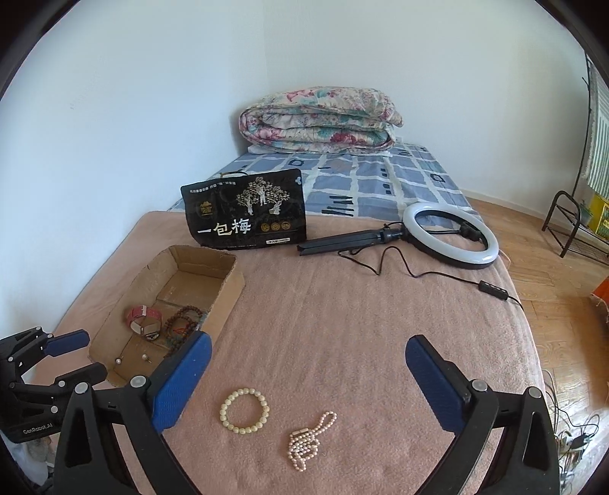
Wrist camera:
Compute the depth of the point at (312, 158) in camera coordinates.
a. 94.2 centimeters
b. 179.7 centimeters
a. 94.2 centimeters
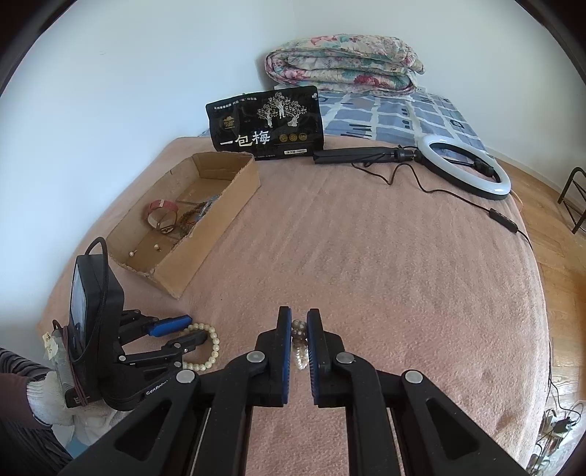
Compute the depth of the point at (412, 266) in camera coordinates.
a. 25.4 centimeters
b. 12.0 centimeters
a. 25.4 centimeters
